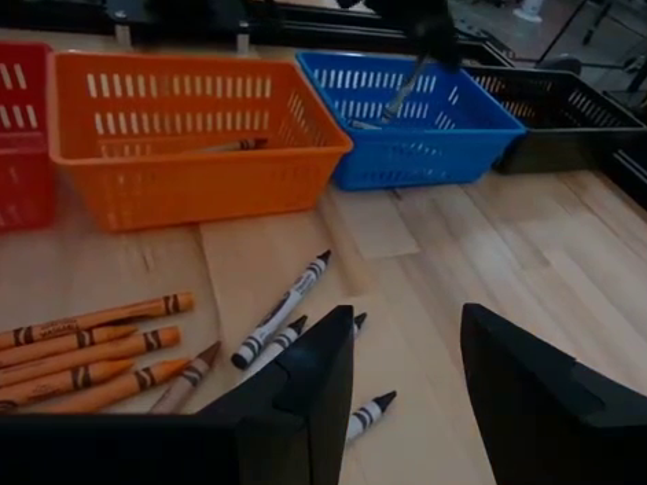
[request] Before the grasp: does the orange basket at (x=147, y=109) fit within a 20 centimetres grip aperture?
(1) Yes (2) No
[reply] (1)
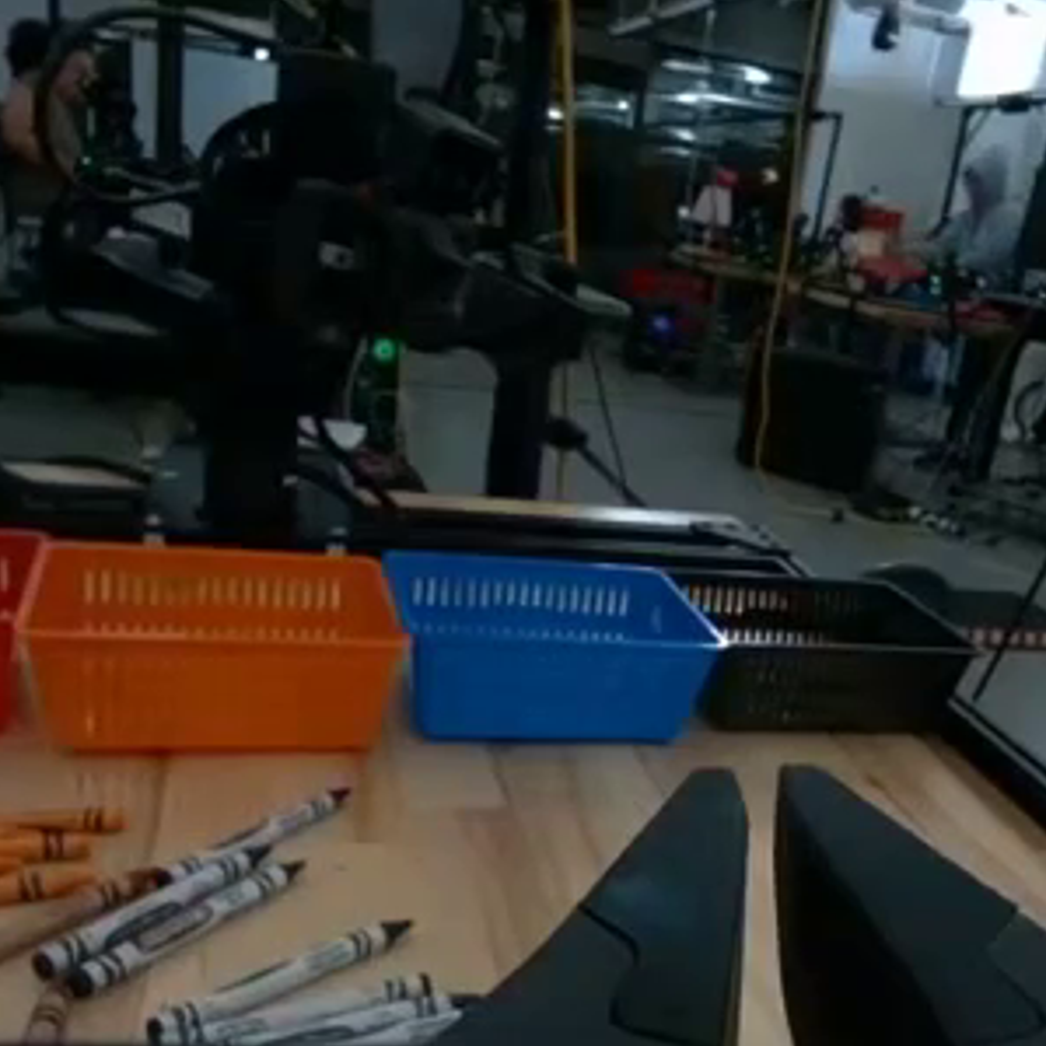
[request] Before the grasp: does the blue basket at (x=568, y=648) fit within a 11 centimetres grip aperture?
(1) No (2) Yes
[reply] (1)
